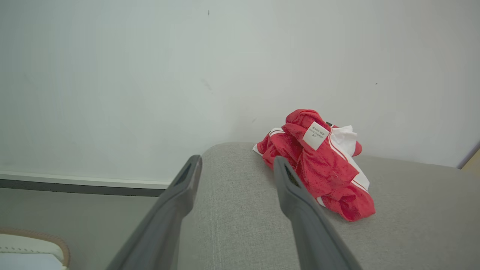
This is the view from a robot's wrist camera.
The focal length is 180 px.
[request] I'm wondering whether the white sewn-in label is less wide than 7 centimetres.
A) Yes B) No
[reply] A
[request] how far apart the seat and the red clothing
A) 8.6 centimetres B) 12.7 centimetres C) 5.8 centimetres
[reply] B
